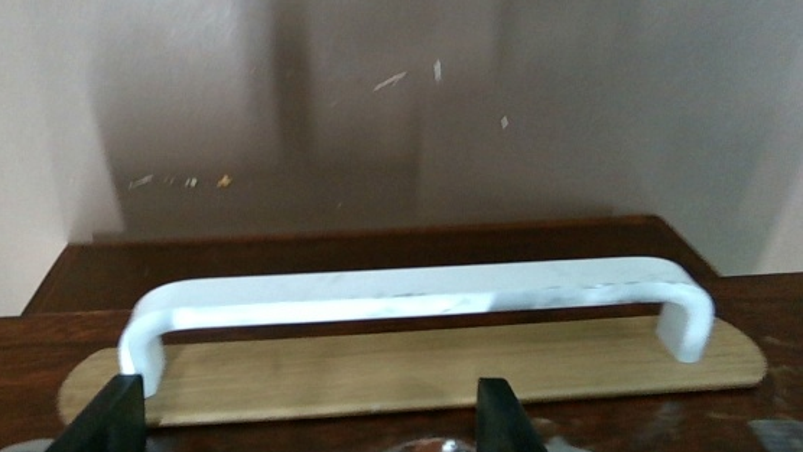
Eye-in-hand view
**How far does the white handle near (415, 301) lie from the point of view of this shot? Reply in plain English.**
Around 14.6 cm.

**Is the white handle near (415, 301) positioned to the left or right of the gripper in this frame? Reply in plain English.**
My answer: right.

